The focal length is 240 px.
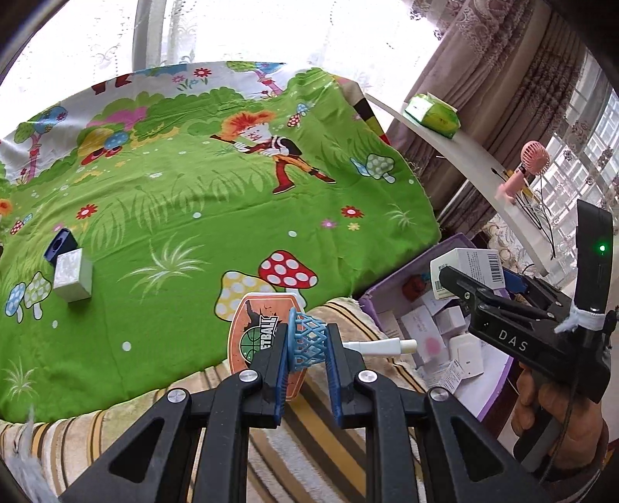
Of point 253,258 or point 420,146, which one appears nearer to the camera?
point 253,258

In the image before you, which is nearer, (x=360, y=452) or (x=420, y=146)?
(x=360, y=452)

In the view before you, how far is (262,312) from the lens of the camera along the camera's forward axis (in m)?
0.140

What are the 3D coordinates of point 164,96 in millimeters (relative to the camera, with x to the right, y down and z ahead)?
(-315, -383, 358)

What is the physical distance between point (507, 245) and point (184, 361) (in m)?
1.825

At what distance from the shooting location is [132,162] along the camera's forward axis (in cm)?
30.6

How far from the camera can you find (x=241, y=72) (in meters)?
0.440

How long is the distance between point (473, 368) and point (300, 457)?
0.387 meters

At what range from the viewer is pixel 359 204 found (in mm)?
361

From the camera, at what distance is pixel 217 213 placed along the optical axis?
28.3 cm

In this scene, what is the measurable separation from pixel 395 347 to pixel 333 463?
0.086m

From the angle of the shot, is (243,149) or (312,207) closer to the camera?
(312,207)

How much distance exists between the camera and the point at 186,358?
184mm

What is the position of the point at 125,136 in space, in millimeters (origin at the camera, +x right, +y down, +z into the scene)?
(-364, -266, 325)

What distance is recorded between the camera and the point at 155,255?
0.753ft

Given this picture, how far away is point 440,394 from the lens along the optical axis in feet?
0.205

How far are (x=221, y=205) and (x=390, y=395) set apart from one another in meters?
0.290

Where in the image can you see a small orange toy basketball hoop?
(267,337)
